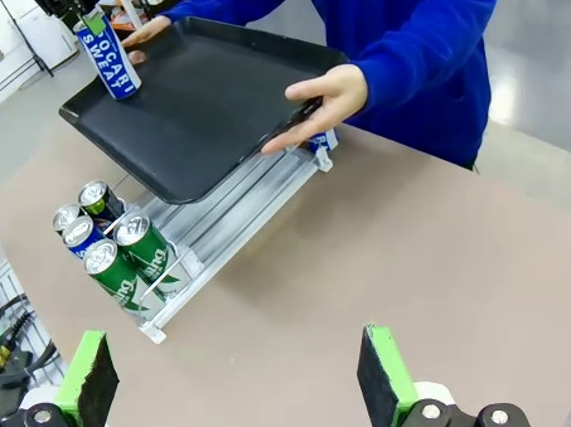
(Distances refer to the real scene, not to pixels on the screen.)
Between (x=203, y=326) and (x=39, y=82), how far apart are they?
393.3cm

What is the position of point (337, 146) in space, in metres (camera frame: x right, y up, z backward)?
(0.085, 0.108, -0.741)

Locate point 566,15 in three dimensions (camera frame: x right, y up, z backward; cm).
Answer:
(175.2, 117.4, -225.4)

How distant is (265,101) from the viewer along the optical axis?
0.57m

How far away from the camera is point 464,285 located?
529 millimetres

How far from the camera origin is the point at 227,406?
0.51 m

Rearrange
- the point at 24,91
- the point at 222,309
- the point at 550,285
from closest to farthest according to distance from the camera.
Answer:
1. the point at 550,285
2. the point at 222,309
3. the point at 24,91

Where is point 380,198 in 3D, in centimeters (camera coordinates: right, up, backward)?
(13.6, 2.1, -65.0)

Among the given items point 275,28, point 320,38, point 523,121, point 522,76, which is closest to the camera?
point 523,121

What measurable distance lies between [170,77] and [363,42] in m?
0.34

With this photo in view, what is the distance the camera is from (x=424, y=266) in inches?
22.13

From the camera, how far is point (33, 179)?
3.147 ft

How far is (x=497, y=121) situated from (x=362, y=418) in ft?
5.87

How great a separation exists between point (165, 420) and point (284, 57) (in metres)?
0.51

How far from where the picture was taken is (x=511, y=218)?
56.5 centimetres

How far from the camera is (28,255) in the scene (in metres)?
0.79

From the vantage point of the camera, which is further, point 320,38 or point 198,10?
point 320,38

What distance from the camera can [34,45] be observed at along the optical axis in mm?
3371

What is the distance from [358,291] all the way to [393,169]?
209 millimetres

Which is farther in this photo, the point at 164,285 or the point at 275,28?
the point at 275,28

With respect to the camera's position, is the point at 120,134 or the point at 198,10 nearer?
the point at 120,134

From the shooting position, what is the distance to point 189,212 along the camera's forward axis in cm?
72.9

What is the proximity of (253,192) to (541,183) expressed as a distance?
1406 mm
